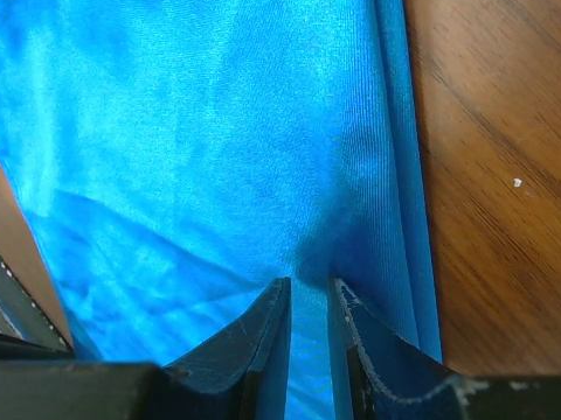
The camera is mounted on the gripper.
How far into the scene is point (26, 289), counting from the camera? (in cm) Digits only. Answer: 36.1
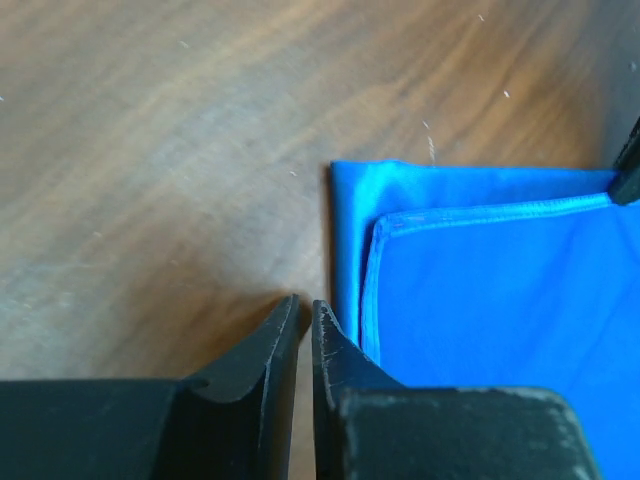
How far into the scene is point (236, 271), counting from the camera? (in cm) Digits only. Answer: 14.4
